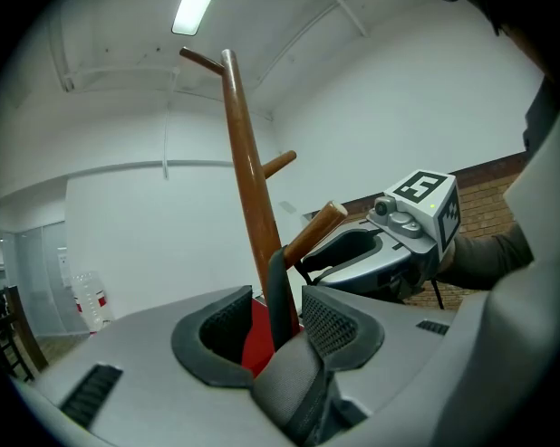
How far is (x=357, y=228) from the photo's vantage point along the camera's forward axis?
173 millimetres

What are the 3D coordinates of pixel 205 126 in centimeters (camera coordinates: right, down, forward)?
(-80.8, -105.1, 117.2)

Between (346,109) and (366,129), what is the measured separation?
30.9 cm

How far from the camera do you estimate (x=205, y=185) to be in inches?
46.06

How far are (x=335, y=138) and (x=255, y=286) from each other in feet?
5.719

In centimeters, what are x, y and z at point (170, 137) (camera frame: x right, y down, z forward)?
(-103.9, -81.0, 95.6)

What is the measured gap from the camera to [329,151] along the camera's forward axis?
128.5 centimetres

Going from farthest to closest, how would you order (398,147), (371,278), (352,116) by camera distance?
1. (352,116)
2. (398,147)
3. (371,278)

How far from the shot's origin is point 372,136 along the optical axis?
936mm

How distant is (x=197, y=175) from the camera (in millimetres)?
1129

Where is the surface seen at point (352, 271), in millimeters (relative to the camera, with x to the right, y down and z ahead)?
(70, 47, 120)

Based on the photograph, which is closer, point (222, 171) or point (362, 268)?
point (362, 268)

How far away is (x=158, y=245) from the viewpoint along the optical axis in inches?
34.38

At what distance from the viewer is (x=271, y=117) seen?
174.8 cm

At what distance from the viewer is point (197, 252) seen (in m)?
1.074

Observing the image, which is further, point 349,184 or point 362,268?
point 349,184

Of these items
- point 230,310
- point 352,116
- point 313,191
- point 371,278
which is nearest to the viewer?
point 230,310

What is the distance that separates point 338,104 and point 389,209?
156.3 centimetres

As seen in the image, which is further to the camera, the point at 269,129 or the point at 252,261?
the point at 269,129

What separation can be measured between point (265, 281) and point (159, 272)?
123.1 cm

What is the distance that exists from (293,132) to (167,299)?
2226mm

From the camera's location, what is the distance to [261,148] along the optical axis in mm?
1619

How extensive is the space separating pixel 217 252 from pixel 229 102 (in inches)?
48.73
